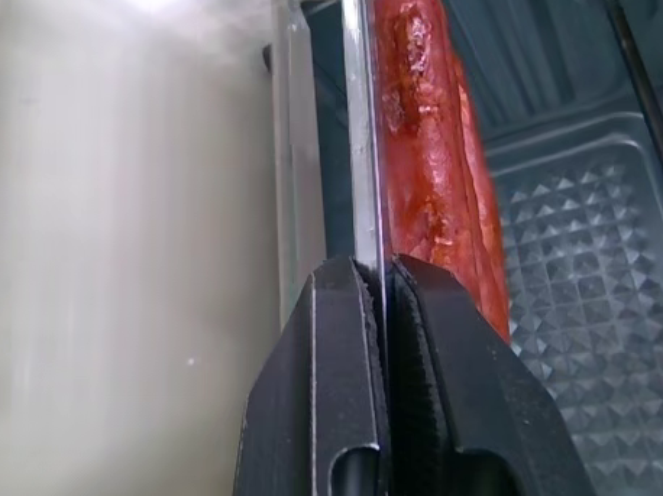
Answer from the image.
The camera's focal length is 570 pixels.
<question>How far does the point at x=613, y=255 sit from the point at x=3, y=339?
[A] 63.3 centimeters [B] 30.2 centimeters</question>
<answer>B</answer>
<question>So how far away from us is the point at x=613, y=255 in this picture?
[A] 58.8 centimeters [B] 32.4 centimeters [C] 17.9 centimeters</question>
<answer>B</answer>
<question>Please estimate how far the point at x=442, y=60 lies from the point at x=51, y=36.
[A] 12.7 centimeters [B] 6.1 centimeters</question>
<answer>A</answer>
